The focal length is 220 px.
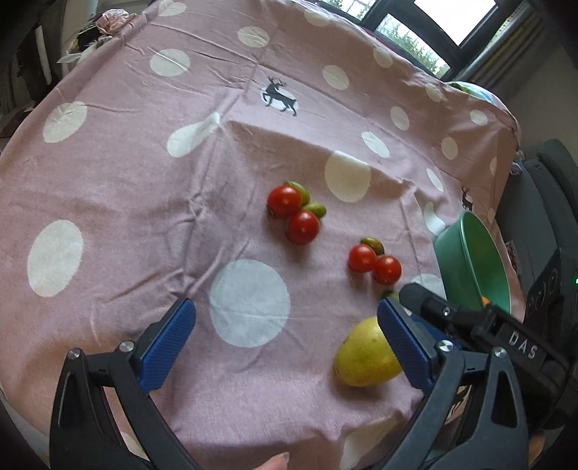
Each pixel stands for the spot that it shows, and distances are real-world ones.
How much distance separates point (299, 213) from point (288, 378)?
0.454 ft

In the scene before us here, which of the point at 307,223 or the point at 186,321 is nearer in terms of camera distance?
the point at 186,321

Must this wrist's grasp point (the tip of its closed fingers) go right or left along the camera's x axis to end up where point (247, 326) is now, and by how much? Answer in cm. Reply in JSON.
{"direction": "left", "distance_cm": 3.1}

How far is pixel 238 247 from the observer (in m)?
0.178

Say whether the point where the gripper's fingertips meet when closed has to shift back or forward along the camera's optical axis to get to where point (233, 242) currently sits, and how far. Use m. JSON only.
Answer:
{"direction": "forward", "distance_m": 0.046}

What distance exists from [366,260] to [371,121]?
36.5cm

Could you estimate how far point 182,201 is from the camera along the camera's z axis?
0.147 meters

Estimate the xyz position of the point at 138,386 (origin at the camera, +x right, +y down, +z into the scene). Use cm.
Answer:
(-4.7, 4.6, 4.5)

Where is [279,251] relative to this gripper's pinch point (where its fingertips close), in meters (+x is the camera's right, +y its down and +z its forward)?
(-0.008, -0.022, 0.065)

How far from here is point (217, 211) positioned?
169mm

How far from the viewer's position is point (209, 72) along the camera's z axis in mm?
267

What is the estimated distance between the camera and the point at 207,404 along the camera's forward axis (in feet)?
0.329

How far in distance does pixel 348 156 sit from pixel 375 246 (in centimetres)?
11.7

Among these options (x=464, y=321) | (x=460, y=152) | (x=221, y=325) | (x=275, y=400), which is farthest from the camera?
(x=460, y=152)

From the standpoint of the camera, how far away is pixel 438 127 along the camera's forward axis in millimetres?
482

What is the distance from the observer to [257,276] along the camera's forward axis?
0.175 m

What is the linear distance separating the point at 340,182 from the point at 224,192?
14.1 centimetres

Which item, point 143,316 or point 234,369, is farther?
point 234,369

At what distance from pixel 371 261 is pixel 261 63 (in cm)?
38.8

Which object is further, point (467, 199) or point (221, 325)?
point (467, 199)

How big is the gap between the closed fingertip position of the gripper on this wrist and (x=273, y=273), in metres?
0.054

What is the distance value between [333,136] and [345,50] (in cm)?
29.6

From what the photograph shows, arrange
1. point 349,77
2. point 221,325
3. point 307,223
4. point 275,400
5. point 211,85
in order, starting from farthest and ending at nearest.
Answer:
point 349,77, point 211,85, point 307,223, point 221,325, point 275,400

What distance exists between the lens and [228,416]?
0.097 m

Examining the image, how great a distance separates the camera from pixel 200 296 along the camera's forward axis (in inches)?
5.44

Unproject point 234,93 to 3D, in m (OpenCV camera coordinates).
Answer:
(-0.081, -0.212, 0.271)

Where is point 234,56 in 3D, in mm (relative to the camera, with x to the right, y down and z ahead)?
(-99, -320, 289)
